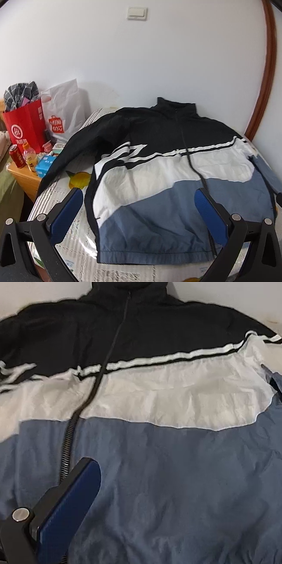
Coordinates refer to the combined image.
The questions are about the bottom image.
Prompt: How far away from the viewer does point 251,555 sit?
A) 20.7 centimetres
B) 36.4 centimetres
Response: A)

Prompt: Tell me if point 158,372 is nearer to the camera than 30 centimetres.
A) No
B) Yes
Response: A)

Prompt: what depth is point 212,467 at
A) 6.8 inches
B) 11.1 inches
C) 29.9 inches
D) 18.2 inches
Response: B)

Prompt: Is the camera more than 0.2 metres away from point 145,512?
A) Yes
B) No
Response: A)

